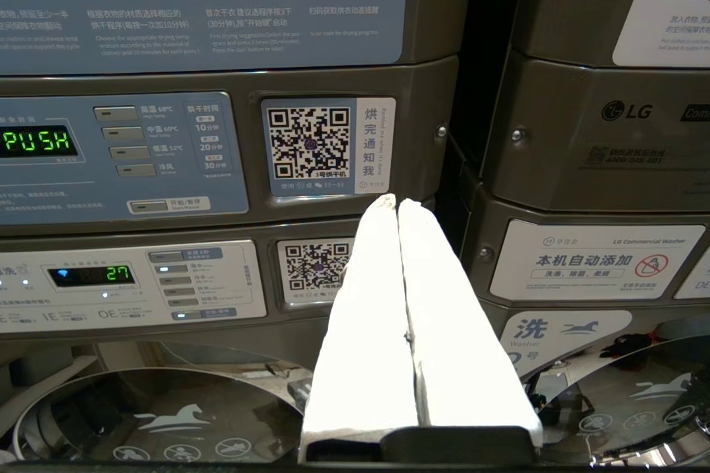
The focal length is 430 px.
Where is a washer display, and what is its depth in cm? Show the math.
Location: (91, 274)
Edge pixels: (51, 278), (132, 274)
Size in pixels = √((132 − 51)² + (278 − 274)²) = 81 px
Real size ≈ 7.5 cm
Distance = focal length × real size / size in pixels = 430 × 7.5 / 81 = 39.8 cm
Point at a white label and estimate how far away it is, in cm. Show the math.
Location: (596, 260)
Edge pixels: (498, 259), (682, 265)
Size in pixels = √((682 − 498)² + (265 − 259)²) = 184 px
Real size ≈ 19.5 cm
Distance = focal length × real size / size in pixels = 430 × 19.5 / 184 = 45.6 cm
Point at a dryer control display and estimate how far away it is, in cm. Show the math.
Location: (18, 142)
Edge pixels: (17, 126), (18, 158)
Size in pixels = √((18 − 17)² + (158 − 126)²) = 32 px
Real size ≈ 2.4 cm
Distance = focal length × real size / size in pixels = 430 × 2.4 / 32 = 32.2 cm
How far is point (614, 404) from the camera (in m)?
0.667
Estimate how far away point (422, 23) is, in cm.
29.2
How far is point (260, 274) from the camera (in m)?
0.417
